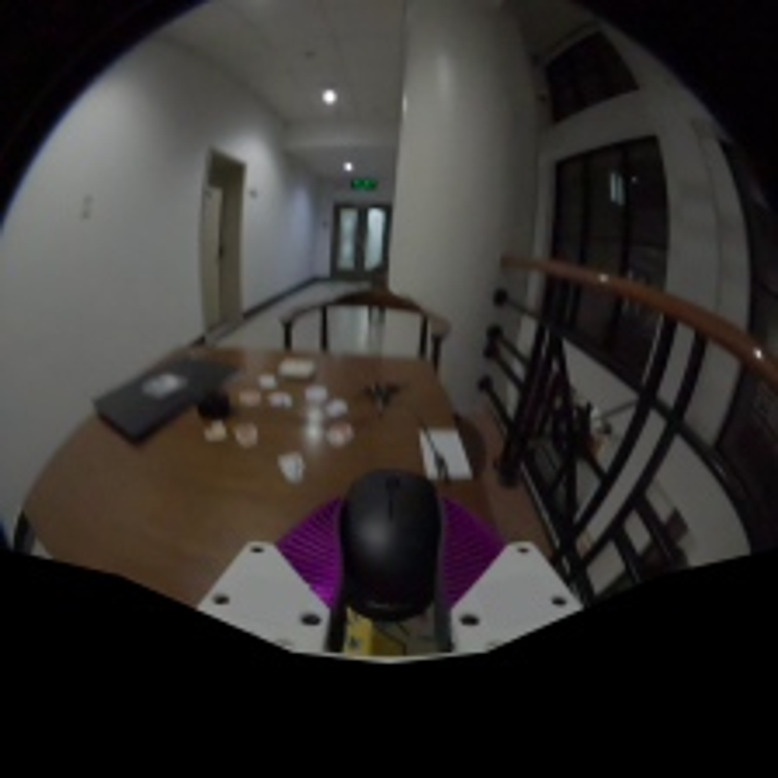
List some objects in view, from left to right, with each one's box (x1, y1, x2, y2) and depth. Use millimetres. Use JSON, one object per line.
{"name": "black laptop", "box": [94, 358, 240, 441], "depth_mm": 418}
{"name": "small white object", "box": [198, 542, 330, 653], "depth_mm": 71}
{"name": "small black object", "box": [198, 389, 233, 420], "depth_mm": 428}
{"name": "small white object", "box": [205, 420, 229, 441], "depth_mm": 407}
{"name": "small white object", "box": [233, 424, 257, 448], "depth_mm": 411}
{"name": "small white object", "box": [240, 389, 260, 406], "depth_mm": 509}
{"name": "small white object", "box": [278, 358, 316, 379], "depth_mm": 605}
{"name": "small white object", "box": [278, 452, 306, 483], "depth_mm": 368}
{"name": "wooden chair", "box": [281, 288, 452, 368], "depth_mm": 1075}
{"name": "small white object", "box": [306, 386, 330, 403], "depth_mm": 548}
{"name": "small white object", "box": [326, 399, 347, 417], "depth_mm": 509}
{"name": "small white object", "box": [326, 424, 354, 448], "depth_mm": 439}
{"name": "white notepad", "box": [420, 427, 472, 479], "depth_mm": 435}
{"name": "small white object", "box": [452, 542, 580, 653], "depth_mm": 72}

